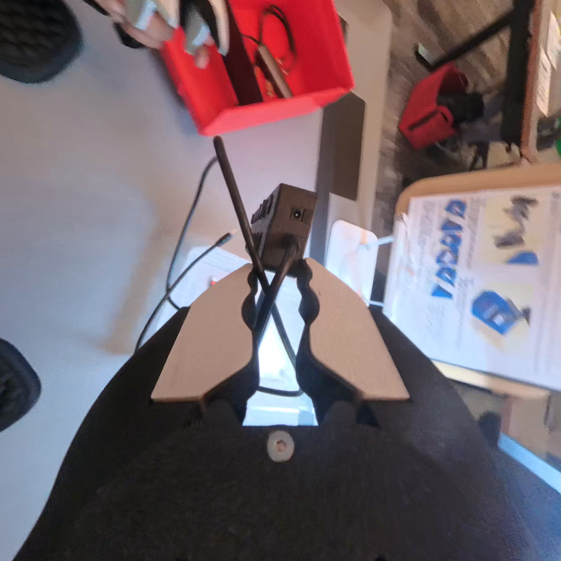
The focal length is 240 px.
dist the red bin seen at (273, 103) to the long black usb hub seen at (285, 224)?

Looks like 34 cm.

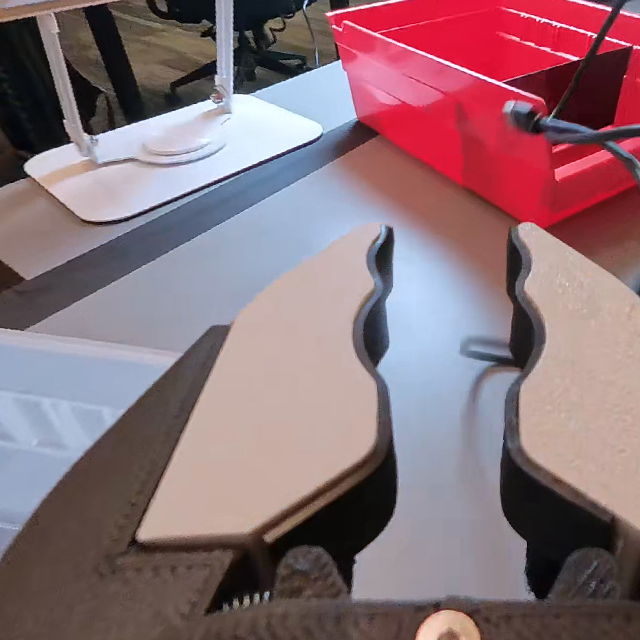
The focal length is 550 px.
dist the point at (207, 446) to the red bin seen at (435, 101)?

Looks like 39 cm.

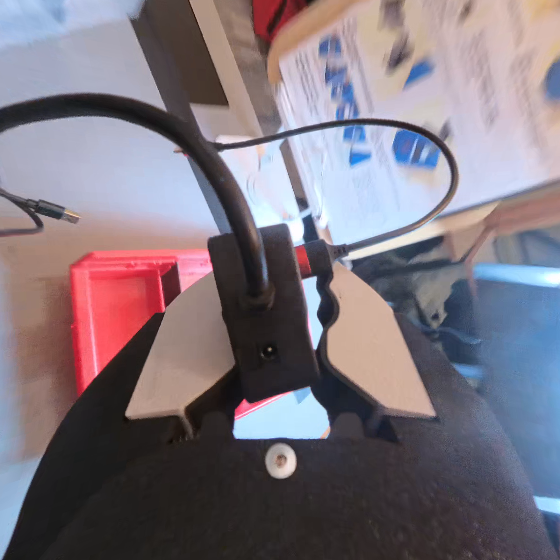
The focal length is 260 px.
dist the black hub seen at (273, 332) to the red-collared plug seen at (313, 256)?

Looks like 5 cm.

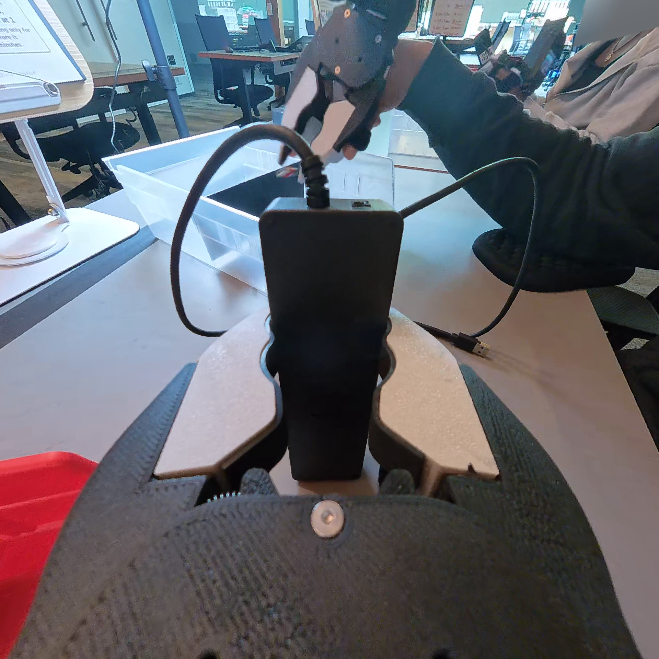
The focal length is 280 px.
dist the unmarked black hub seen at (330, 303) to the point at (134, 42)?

Looks like 643 cm.

